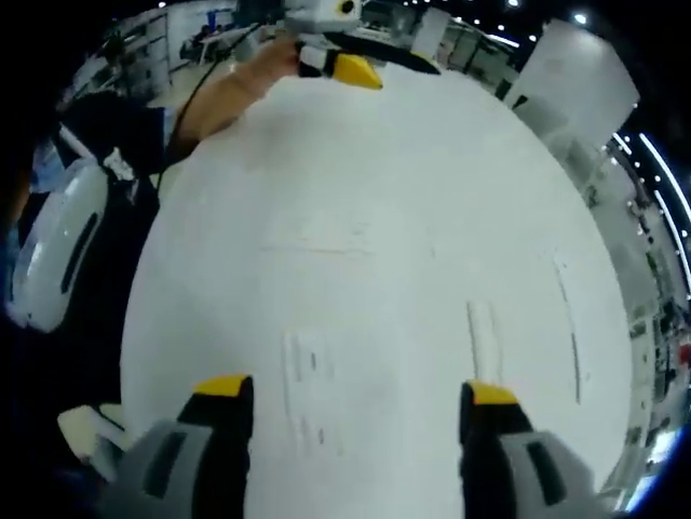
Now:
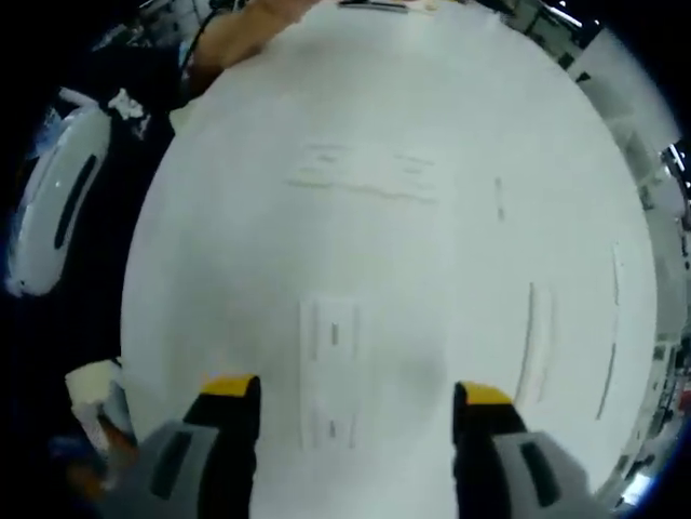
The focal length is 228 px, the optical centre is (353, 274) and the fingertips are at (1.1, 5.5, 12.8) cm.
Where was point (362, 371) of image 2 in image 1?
[338, 388]
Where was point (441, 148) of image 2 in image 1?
[383, 208]
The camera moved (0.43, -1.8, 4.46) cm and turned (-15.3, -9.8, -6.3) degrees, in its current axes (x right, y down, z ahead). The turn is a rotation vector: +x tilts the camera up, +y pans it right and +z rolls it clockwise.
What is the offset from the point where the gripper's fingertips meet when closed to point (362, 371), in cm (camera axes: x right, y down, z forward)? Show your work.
In image 1: (338, 388)
Lens distortion: too large to triangulate
Estimated depth ≈ 12.6 cm
Right of the camera ≈ 0.5 cm
Down from the camera ≈ 5.8 cm
From the fingertips = (right, down, depth) − fingertips = (0.5, 5.8, 12.6) − (1.1, 5.5, 12.8) = (-0.6, 0.3, -0.2) cm
Between the fingers? yes
